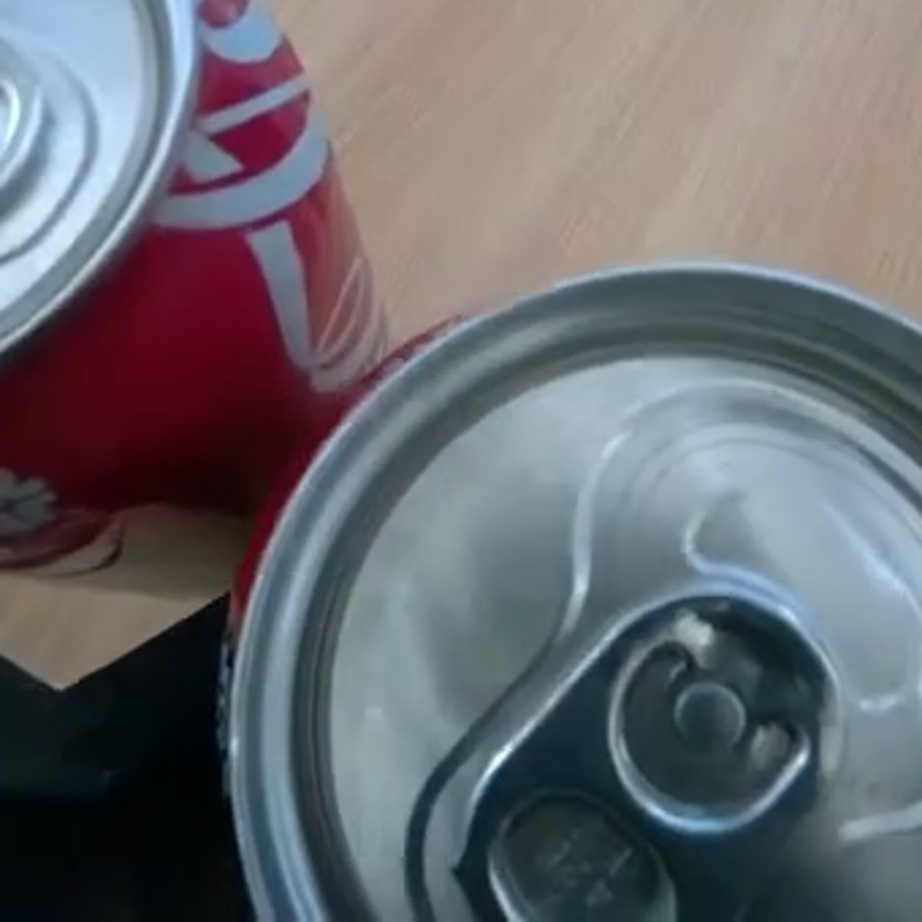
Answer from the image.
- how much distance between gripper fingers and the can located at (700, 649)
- It's 51 millimeters.
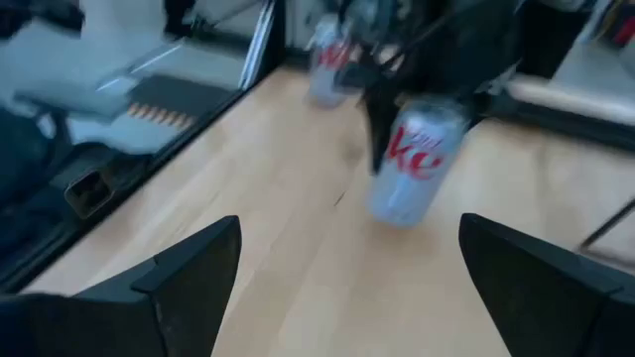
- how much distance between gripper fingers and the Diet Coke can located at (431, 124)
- It's 199 millimeters.
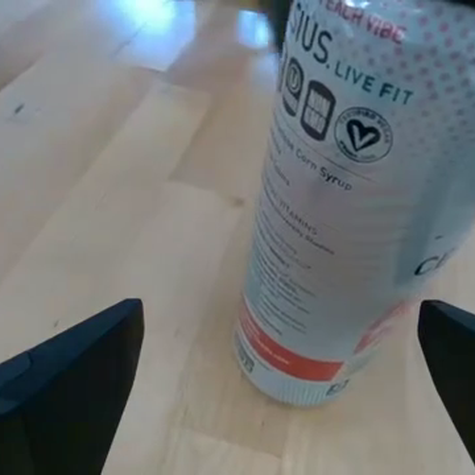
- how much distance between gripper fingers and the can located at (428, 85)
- It's 64 millimeters.
